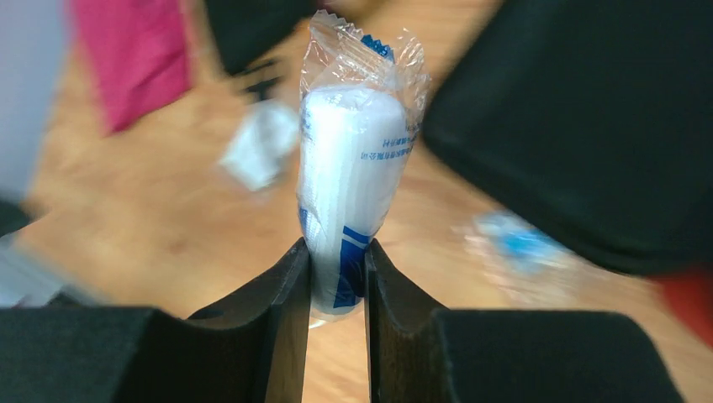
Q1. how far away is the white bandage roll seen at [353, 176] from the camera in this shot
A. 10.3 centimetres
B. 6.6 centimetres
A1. A

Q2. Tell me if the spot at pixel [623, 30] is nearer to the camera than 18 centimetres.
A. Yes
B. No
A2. B

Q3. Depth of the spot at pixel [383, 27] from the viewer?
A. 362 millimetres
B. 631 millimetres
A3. A

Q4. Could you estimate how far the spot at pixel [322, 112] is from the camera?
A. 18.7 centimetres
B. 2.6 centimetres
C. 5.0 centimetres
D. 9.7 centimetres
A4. D

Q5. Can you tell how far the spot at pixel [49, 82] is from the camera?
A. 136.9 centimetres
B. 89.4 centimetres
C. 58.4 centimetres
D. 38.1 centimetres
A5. C

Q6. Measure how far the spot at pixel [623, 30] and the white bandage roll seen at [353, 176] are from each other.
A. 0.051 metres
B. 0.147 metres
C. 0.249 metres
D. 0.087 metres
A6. C

